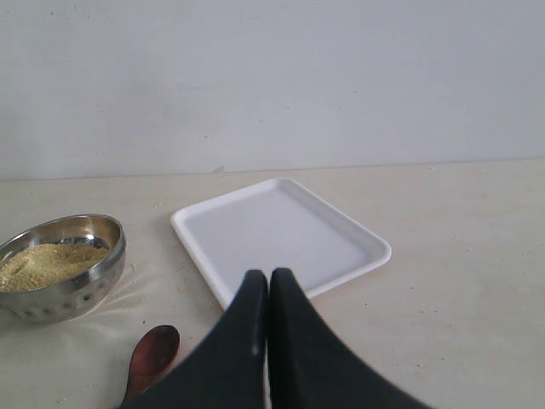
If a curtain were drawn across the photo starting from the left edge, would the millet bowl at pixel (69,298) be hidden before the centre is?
yes
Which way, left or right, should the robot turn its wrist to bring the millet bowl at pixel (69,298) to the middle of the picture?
left
